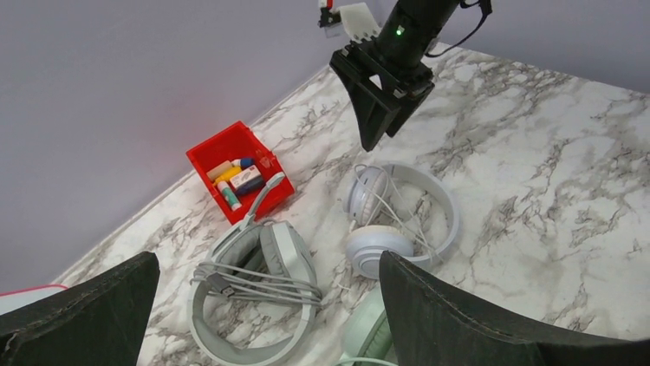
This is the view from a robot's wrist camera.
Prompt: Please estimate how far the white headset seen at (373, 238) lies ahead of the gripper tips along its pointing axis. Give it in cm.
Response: Counting only the direction the gripper points, the white headset seen at (373, 238) is ahead of the jaw tips by 20.4 centimetres.

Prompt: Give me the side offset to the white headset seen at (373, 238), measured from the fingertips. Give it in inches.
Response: The sideways correction needed to align the end effector with the white headset seen at (373, 238) is 4.8 inches right.

